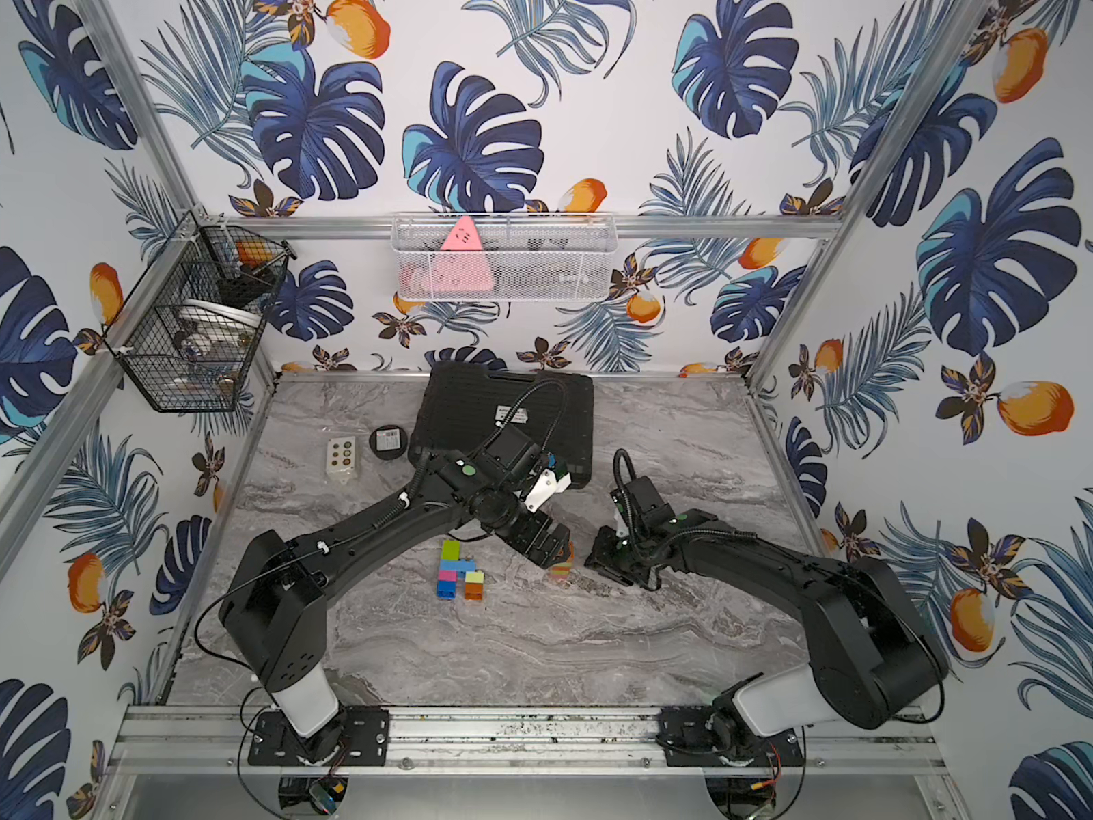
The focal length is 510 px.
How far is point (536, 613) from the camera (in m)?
0.88
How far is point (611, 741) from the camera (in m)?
0.77
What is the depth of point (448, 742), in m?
0.77
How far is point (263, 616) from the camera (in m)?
0.47
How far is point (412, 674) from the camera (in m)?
0.82
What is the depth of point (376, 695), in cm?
80.4
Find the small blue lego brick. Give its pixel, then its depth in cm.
(446, 590), 89.3 cm
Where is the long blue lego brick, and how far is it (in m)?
(455, 563), 0.919 m
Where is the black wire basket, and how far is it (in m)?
(186, 340), 0.852 m
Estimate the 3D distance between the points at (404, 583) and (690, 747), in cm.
51.5
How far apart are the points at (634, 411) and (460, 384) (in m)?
0.41
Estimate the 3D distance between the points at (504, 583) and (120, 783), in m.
0.63
